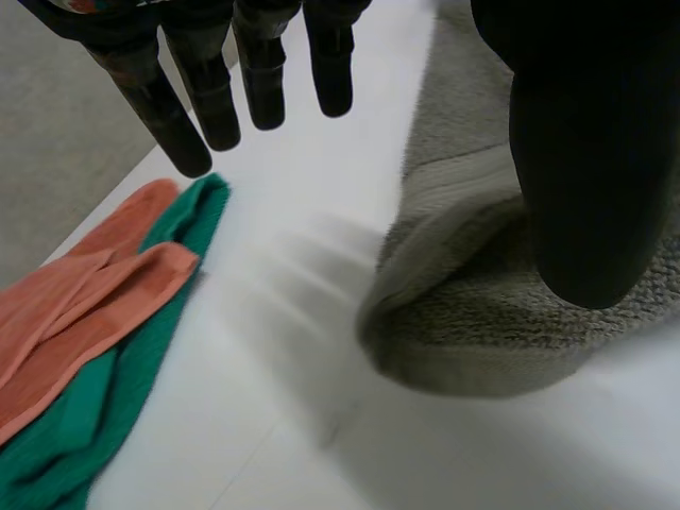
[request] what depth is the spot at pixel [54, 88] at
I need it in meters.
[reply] About 0.530 meters.
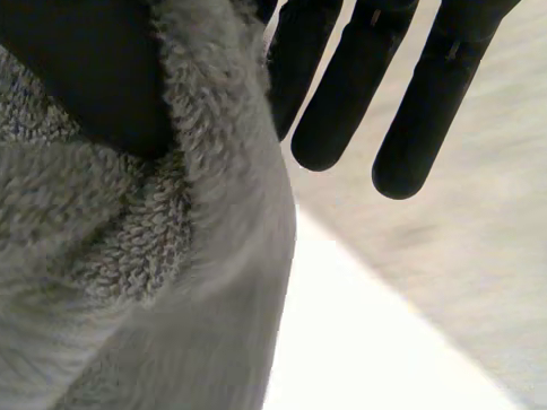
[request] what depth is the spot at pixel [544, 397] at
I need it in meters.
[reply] About 0.442 meters.
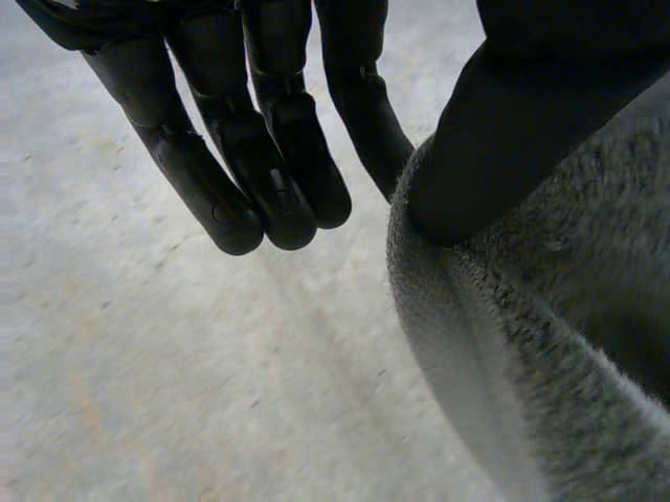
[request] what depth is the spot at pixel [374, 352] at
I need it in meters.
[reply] About 0.682 meters.
